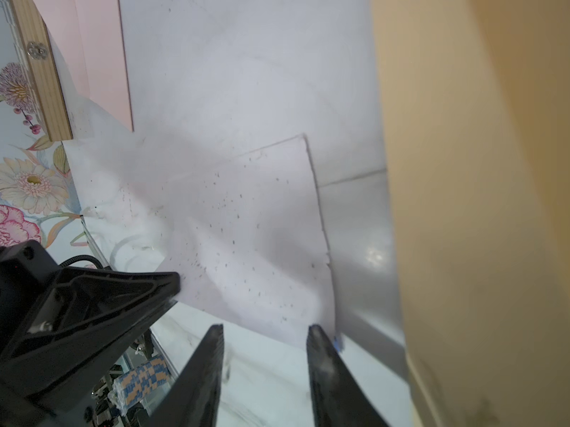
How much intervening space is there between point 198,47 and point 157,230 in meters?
0.154

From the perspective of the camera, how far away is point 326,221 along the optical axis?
0.291ft

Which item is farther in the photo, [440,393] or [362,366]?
[362,366]

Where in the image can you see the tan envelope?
(485, 184)

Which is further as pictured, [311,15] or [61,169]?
[61,169]

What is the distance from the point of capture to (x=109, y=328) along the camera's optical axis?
11.6 centimetres

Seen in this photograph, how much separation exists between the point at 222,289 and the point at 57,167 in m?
0.624

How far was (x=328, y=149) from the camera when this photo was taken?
0.079m

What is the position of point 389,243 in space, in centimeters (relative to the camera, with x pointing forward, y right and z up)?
(7.7, 3.2, -0.8)

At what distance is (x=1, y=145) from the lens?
433 mm

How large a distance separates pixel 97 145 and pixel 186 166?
0.713ft

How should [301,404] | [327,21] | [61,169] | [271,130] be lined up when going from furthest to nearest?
[61,169]
[301,404]
[271,130]
[327,21]

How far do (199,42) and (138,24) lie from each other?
0.064m

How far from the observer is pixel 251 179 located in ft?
0.345

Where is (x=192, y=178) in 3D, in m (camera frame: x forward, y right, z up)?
(0.138, -0.056, 0.020)

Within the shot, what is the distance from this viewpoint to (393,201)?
71mm

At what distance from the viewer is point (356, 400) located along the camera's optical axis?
65mm

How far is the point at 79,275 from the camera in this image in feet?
0.466
